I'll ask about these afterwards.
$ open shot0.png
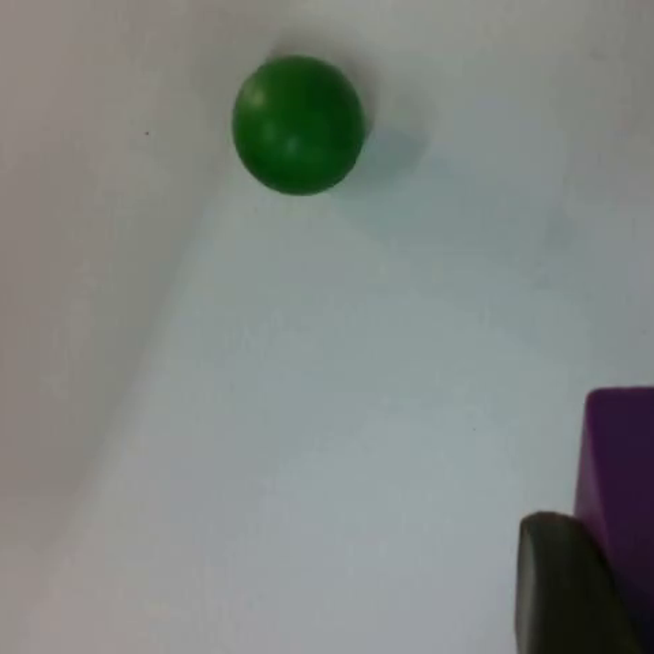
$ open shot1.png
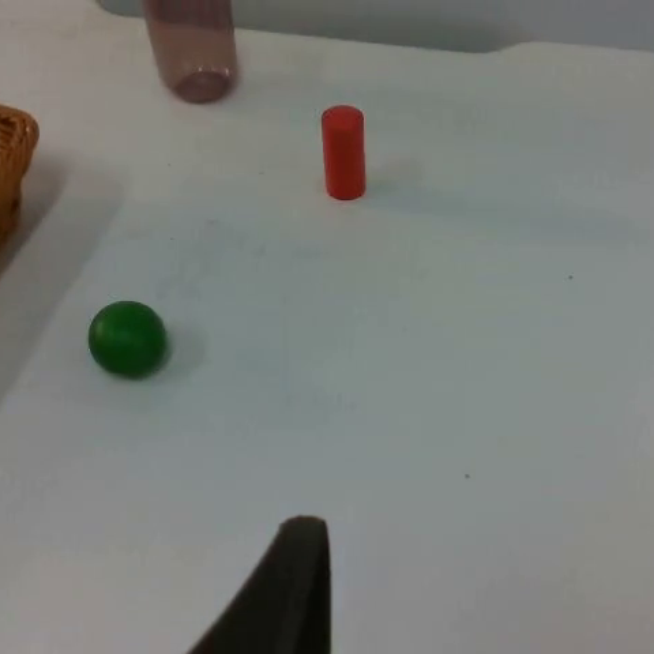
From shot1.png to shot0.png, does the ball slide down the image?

no

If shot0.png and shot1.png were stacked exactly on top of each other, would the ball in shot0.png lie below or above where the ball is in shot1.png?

above

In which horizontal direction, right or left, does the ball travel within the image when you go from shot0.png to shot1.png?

left

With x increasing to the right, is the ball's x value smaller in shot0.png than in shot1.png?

no

